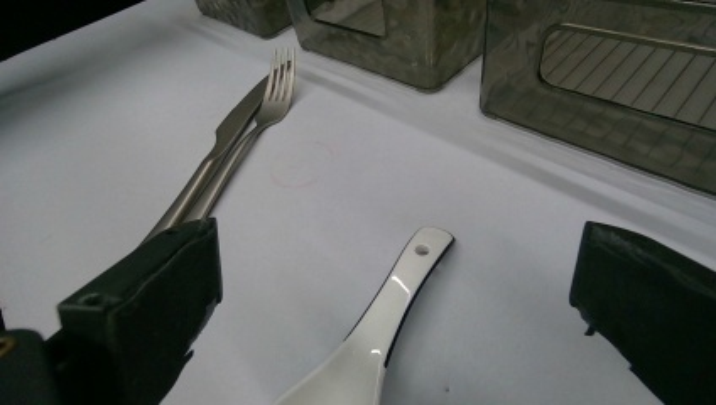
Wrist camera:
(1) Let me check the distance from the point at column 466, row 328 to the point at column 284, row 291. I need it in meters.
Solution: 0.08
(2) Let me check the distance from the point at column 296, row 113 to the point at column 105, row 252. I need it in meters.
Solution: 0.15
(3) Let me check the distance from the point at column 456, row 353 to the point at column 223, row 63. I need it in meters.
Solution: 0.31
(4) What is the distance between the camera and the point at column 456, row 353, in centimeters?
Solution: 14
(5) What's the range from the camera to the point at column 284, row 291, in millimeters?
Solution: 170
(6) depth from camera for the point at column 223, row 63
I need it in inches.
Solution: 13
